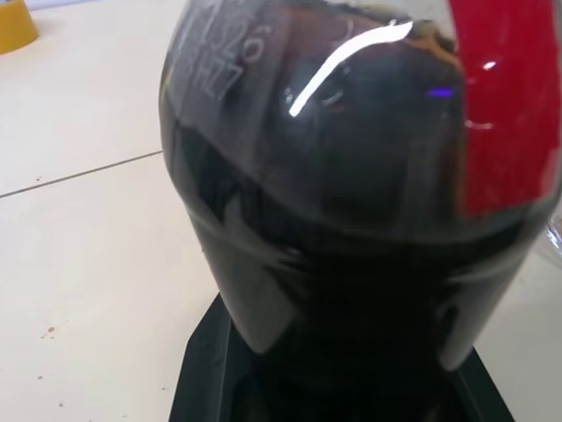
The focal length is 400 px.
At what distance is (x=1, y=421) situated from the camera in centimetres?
13.0

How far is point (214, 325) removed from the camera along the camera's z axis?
6.8 centimetres

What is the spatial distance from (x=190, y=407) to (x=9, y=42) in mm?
452

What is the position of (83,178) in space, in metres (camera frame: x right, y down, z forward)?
(-0.114, -0.019, 0.229)

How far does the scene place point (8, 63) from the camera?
1.202ft

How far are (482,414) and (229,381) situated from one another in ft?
0.13

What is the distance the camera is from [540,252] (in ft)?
0.57

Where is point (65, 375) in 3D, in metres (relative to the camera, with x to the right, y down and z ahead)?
(-0.078, 0.059, 0.141)

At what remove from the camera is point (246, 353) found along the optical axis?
0.07 m

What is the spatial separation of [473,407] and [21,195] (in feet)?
0.79

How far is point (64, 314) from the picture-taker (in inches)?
6.34

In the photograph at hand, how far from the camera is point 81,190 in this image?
0.727 feet

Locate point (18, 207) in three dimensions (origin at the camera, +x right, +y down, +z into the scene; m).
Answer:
(-0.143, -0.002, 0.214)

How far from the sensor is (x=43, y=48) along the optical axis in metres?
0.39

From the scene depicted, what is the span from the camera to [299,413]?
0.07 m

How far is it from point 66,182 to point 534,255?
0.24m
